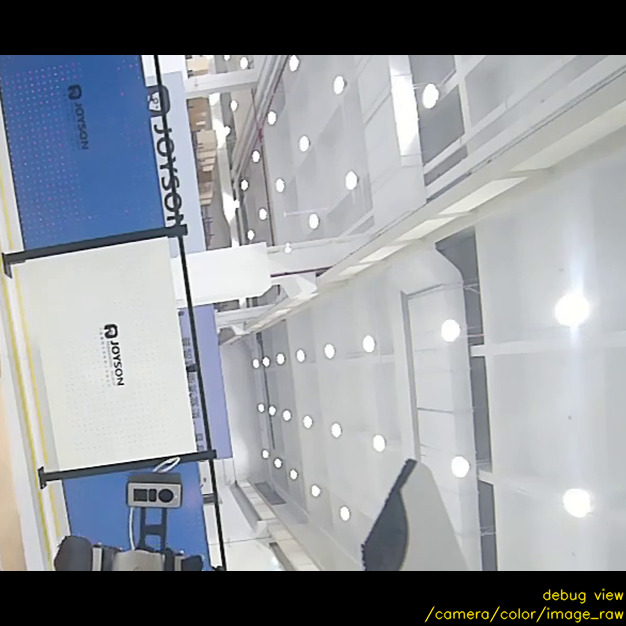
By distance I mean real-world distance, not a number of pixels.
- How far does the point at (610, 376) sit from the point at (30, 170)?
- 13.7ft
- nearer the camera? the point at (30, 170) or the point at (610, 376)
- the point at (30, 170)
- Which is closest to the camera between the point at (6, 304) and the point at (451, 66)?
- the point at (6, 304)
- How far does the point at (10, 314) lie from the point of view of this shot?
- 9.4ft
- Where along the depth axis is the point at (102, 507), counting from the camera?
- 9.6ft
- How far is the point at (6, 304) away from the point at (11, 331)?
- 0.5ft
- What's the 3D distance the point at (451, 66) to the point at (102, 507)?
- 15.4ft
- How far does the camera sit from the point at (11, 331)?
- 9.4ft
